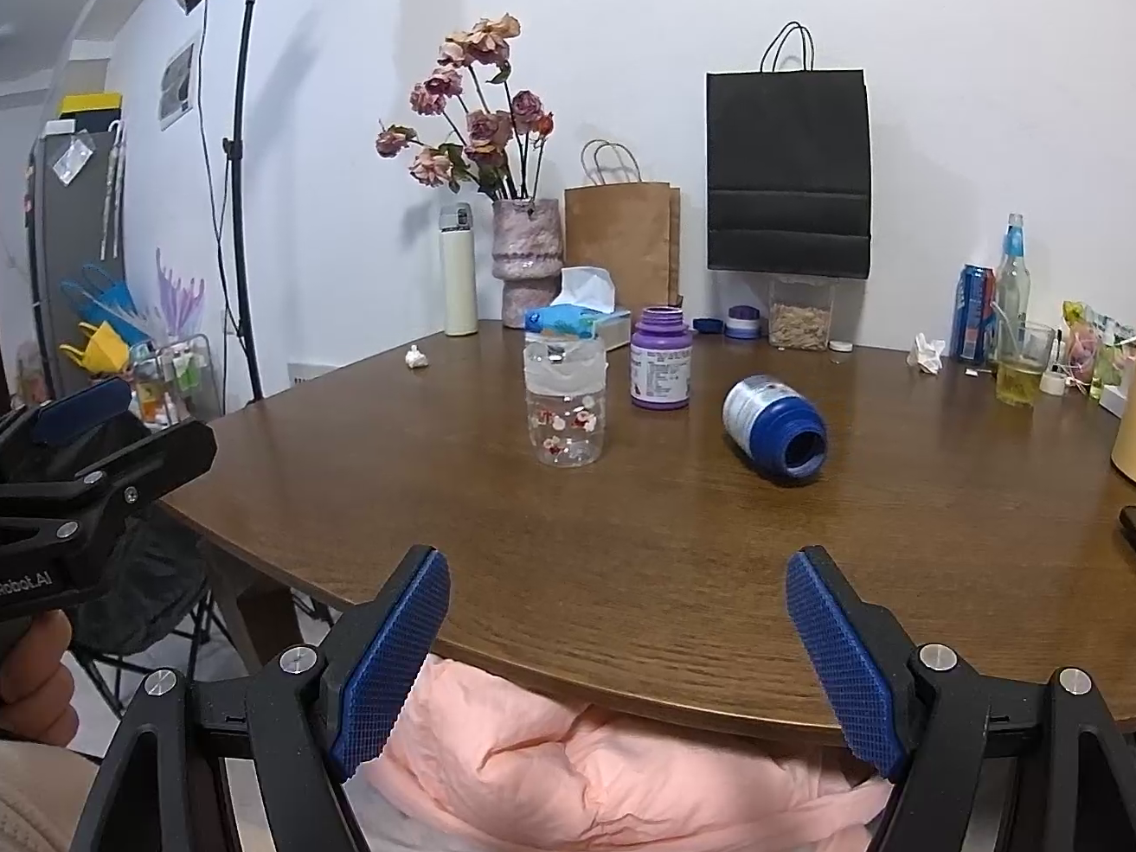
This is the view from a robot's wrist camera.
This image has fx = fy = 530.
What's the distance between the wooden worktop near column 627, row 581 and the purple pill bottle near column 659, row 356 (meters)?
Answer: Roughly 0.281 m
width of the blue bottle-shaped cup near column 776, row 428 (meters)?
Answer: Roughly 0.066 m
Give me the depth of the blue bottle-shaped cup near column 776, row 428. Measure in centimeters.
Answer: Roughly 37.2 cm
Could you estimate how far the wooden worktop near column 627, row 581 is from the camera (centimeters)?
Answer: Roughly 28.1 cm
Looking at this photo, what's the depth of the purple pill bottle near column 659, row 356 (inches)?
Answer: Roughly 20.5 in
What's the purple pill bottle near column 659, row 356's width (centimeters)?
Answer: Roughly 6.1 cm
